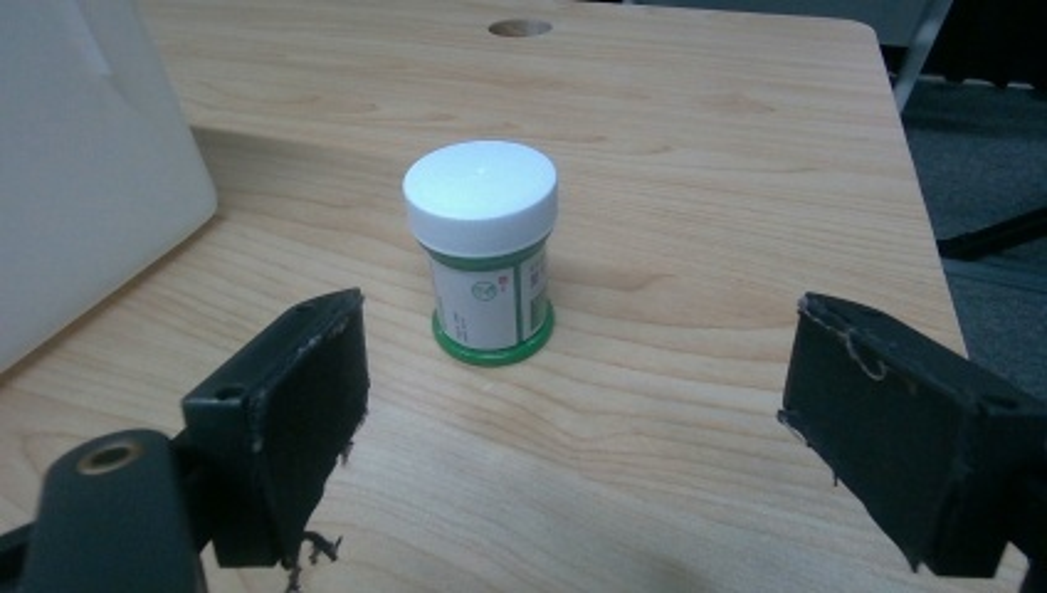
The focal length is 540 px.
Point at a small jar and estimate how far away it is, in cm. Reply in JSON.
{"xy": [477, 184], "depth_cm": 13.6}
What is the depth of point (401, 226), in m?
0.218
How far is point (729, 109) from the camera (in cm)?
28.9
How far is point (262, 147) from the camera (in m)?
0.272
